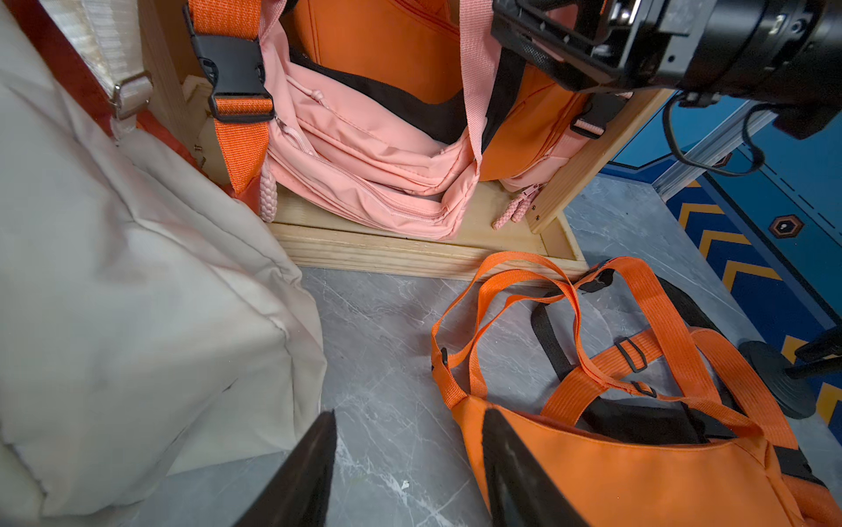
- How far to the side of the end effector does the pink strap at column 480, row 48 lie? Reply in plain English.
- 6 cm to the right to line up with the pink strap at column 480, row 48.
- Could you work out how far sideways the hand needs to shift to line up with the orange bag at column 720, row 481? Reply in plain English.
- From here, 28 cm to the right.
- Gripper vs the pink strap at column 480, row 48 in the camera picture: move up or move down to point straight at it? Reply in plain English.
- Up in the wrist-cam view.
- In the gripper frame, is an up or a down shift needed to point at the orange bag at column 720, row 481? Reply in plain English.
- In the gripper's frame, the vertical direction toward the orange bag at column 720, row 481 is down.
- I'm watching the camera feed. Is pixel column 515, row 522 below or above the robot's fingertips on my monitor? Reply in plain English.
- In the picture, pixel column 515, row 522 is below the robot's fingertips.
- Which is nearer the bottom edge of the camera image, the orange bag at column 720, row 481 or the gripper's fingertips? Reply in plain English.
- The orange bag at column 720, row 481 is closer to the bottom edge than the gripper's fingertips.
